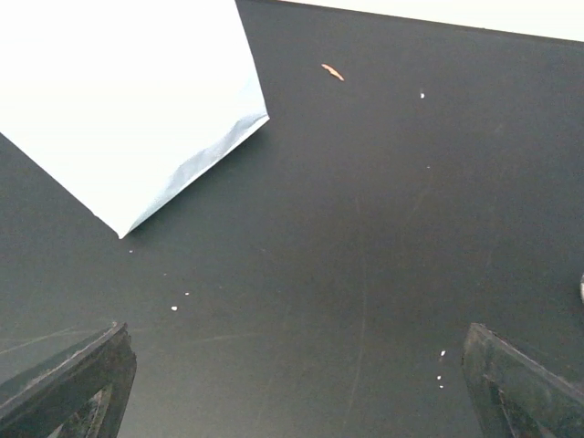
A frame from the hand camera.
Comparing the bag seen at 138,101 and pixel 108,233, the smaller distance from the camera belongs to the bag seen at 138,101.
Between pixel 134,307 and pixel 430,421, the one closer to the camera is pixel 430,421.
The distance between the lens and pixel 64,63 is 25.8cm.
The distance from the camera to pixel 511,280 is 33.5cm.
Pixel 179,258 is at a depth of 35.8cm.
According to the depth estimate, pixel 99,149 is 30.5cm from the camera.
